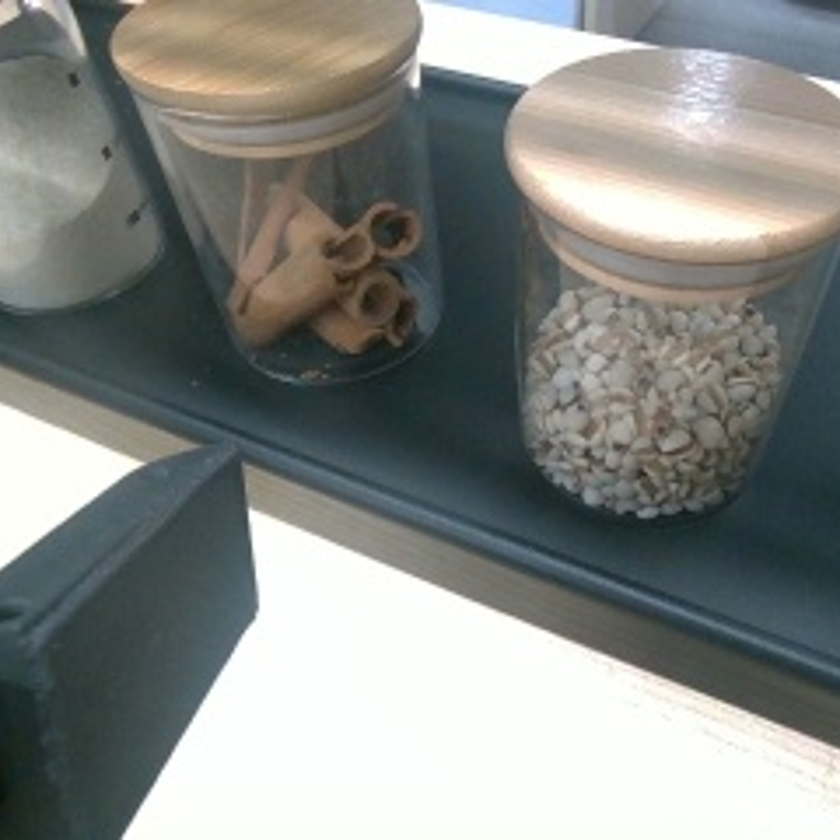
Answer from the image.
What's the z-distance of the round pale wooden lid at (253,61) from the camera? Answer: 0.150 m.
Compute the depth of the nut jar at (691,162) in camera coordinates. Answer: 0.128 m.
